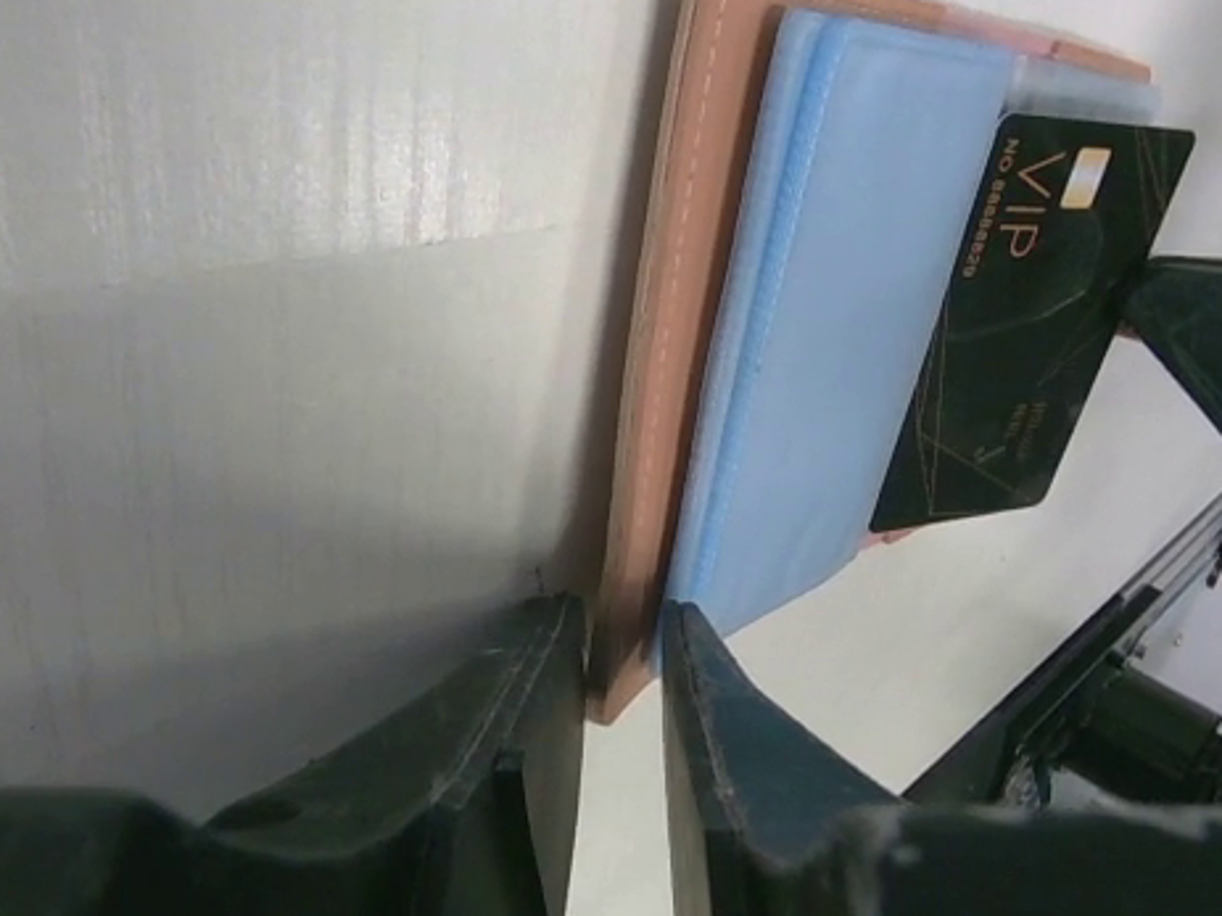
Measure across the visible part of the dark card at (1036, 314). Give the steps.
Real span ≈ 8.1 cm
Edge pixels: (970, 513), (1100, 123)
Span in pixels = √((1100 − 970)² + (513 − 123)²) = 411 px
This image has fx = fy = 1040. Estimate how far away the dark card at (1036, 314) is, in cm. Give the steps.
Depth = focal length × real span / span in pixels = 1040 × 8.1 / 411 = 20.5 cm
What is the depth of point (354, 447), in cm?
10.7
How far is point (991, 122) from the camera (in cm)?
15.9
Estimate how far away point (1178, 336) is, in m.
0.21
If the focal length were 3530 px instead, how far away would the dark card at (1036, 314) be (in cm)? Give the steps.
Depth = focal length × real span / span in pixels = 3530 × 8.1 / 411 = 69.6 cm
